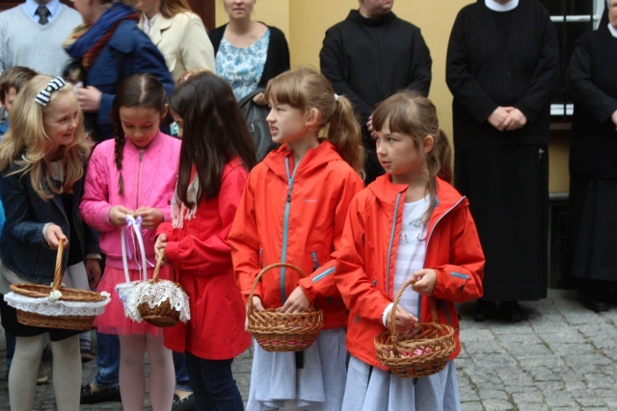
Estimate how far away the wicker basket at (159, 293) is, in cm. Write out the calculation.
Edge pixels: (157, 260), (189, 319)
Actual span ≈ 28.3 cm
Apparent span = √((189 − 157)² + (319 − 260)²) = 67 px
Focal length ≈ 1960 px
Distance from the camera = focal length × actual span / apparent span = 1960 × 28.3 / 67 = 827.9 cm
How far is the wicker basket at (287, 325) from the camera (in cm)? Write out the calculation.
Edge pixels: (284, 262), (284, 352)
Actual span ≈ 34.1 cm
Apparent span = 352 − 262 = 90 px
Distance from the camera = focal length × actual span / apparent span = 1960 × 34.1 / 90 = 742.6 cm
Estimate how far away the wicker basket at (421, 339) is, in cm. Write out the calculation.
Edge pixels: (434, 303), (398, 376)
Actual span ≈ 28.8 cm
Apparent span = √((434 − 398)² + (376 − 303)²) = 81 px
Distance from the camera = focal length × actual span / apparent span = 1960 × 28.8 / 81 = 696.9 cm
